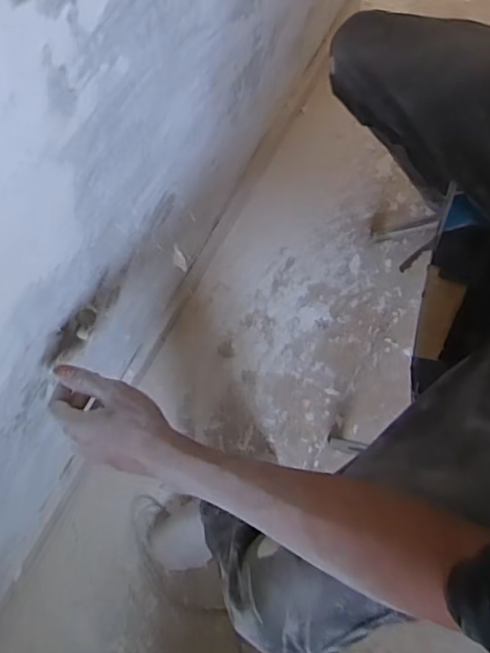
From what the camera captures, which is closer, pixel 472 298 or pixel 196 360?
pixel 472 298

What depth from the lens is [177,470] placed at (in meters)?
0.470

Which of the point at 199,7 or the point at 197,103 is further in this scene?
the point at 197,103

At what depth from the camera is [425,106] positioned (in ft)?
1.941

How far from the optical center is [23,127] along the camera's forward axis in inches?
13.15

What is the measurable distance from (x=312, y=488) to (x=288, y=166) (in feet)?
2.384

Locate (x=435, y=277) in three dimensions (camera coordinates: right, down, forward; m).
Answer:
(0.211, -0.058, 0.635)

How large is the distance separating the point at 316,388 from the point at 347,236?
11.00 inches

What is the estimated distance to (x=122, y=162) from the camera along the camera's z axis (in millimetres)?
491

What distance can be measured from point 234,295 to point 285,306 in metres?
0.092

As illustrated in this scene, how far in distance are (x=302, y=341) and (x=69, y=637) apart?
0.588 meters

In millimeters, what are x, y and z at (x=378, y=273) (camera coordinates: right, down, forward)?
(238, -101, 1017)

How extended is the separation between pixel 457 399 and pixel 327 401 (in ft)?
1.562

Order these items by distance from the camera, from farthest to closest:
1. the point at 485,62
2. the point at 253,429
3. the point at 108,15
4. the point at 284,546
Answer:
the point at 253,429 → the point at 485,62 → the point at 284,546 → the point at 108,15

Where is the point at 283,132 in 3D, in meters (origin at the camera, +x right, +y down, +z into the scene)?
(0.072, -0.369, 1.032)

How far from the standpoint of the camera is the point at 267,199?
3.349ft

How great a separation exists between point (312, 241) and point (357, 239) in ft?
0.265

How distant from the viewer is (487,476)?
0.464 metres

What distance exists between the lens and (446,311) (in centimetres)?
62.2

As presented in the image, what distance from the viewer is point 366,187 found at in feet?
3.405

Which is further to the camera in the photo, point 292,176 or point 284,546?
point 292,176

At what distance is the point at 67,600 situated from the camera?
917 mm

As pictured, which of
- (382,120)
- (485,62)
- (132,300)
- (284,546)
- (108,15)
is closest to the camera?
(108,15)
